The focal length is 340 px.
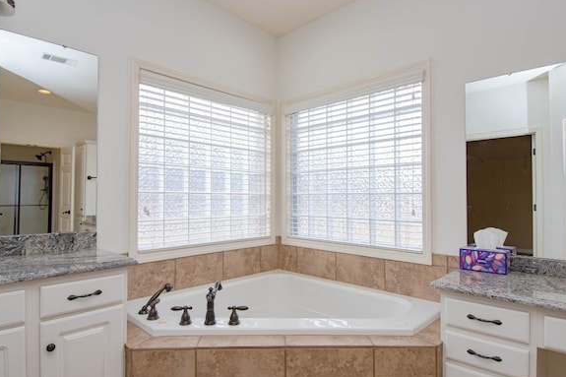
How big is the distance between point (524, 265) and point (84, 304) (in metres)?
2.33

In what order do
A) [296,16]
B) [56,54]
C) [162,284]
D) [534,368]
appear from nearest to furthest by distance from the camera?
[534,368], [56,54], [162,284], [296,16]

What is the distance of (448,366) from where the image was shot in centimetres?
167

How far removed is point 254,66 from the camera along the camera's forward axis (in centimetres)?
303

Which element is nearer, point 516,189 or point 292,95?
point 516,189

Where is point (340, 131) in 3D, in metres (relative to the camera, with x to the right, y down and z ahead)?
(0.47, -0.47, 2.78)

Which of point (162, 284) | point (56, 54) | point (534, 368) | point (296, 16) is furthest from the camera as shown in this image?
point (296, 16)

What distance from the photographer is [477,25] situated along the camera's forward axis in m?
2.11

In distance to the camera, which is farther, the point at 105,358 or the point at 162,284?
the point at 162,284

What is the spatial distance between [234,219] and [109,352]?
1.42m

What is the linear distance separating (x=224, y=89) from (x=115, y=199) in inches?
48.8

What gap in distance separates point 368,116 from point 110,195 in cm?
191

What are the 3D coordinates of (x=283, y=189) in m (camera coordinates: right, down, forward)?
(0.00, 0.01, 3.17)

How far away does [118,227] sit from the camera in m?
2.15

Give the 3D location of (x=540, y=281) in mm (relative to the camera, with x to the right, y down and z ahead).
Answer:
(1326, 476, 1757)

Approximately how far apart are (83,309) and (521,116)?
2.57m

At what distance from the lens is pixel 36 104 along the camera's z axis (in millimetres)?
1892

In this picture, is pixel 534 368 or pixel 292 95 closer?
pixel 534 368

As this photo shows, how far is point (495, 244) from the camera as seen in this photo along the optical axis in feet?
6.51

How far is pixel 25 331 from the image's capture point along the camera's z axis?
54.0 inches

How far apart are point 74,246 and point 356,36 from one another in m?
2.48

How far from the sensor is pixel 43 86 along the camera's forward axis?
1923mm

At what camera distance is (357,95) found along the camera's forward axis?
265cm
